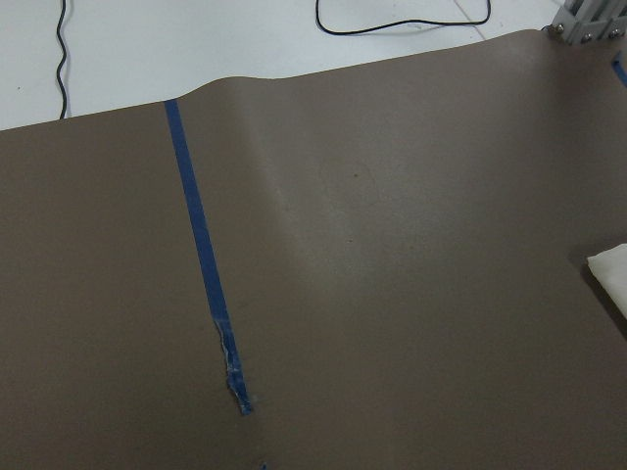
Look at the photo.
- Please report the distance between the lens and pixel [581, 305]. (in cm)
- ~29.8 cm.
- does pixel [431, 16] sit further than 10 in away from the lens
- Yes.
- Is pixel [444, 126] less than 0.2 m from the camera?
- No.
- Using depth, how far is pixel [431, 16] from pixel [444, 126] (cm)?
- ~33.2 cm.
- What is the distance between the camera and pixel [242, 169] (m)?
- ~0.342 m.
